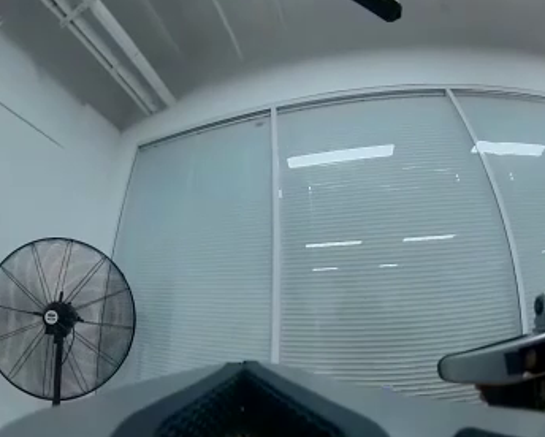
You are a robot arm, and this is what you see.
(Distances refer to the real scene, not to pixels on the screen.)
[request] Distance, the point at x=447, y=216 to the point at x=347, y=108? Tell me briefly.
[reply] ~0.79 m
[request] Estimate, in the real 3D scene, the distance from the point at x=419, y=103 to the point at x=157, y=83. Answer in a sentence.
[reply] It's about 1.71 m.
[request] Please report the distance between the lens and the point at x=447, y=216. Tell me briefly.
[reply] Estimated at 0.98 m.
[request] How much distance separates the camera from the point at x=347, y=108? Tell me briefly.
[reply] 1.34 m, roughly.
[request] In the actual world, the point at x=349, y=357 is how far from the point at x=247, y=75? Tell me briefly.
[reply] Estimated: 1.84 m.
